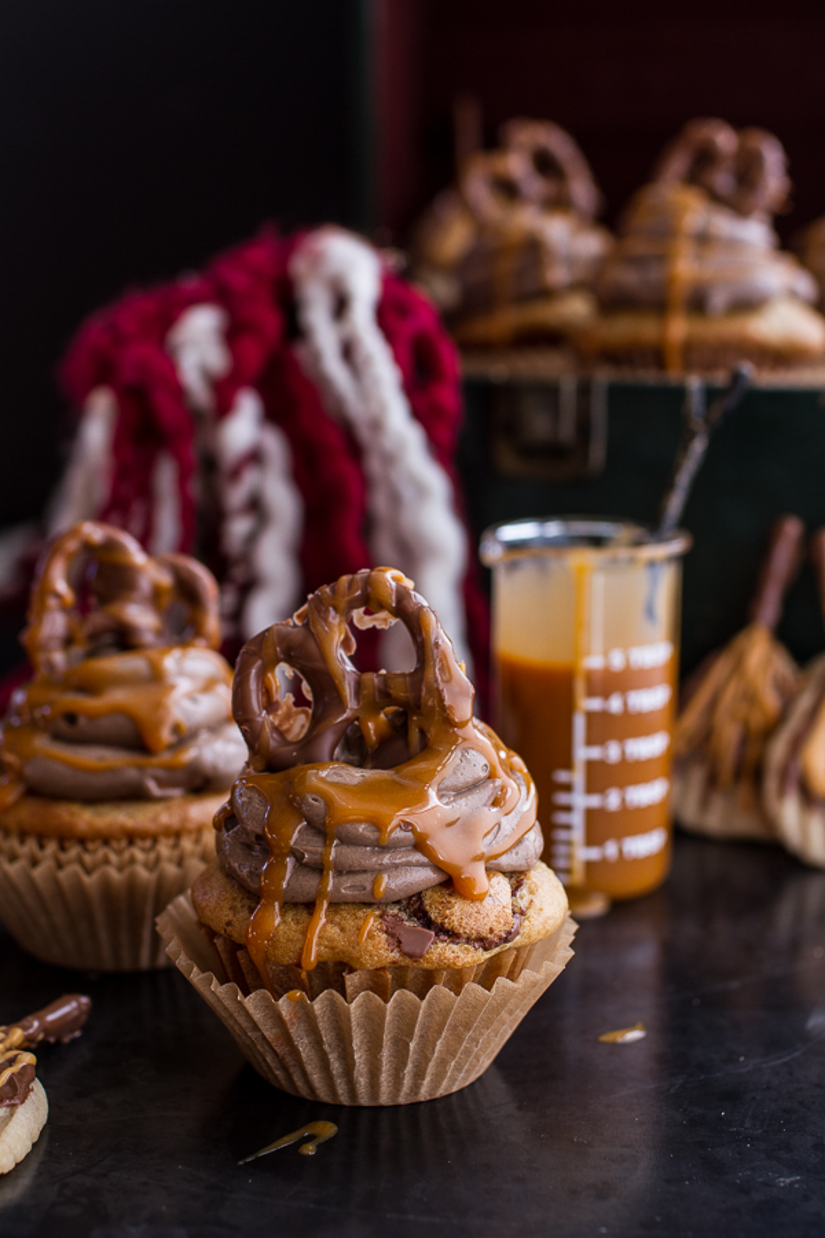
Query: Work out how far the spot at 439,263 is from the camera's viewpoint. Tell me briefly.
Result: It's roughly 66.3 cm from the lens.
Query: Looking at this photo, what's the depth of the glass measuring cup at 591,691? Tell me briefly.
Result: Approximately 43.9 cm.
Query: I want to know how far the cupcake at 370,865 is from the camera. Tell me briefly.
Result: About 33.9 cm.
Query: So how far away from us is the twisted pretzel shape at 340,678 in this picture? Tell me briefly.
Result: 34.9 cm.
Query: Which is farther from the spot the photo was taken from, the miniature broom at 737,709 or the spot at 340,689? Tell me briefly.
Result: The miniature broom at 737,709 is further away.
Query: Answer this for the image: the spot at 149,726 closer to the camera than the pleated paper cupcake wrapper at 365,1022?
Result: No.
